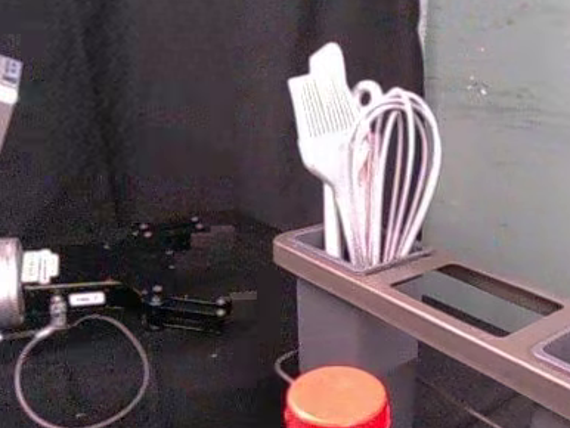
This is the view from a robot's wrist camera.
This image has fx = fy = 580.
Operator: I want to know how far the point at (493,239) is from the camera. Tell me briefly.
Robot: Maybe 87.5 centimetres.
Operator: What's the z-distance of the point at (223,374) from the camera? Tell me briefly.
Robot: Its depth is about 45.9 centimetres.
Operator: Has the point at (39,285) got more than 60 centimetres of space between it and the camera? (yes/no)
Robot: No.
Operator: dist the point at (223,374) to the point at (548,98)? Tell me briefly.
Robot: I'd say 56.8 centimetres.
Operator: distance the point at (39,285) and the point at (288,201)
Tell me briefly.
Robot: About 54.9 centimetres apart.
